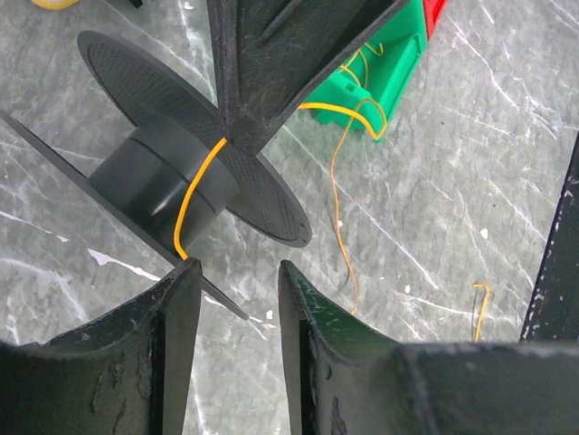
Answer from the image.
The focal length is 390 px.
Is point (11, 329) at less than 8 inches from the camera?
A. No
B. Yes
A
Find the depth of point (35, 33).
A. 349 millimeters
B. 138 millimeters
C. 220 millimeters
A
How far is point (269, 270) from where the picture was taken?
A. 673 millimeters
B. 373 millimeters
B
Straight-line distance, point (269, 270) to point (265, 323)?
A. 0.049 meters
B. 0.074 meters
A
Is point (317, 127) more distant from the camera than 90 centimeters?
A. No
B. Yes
A
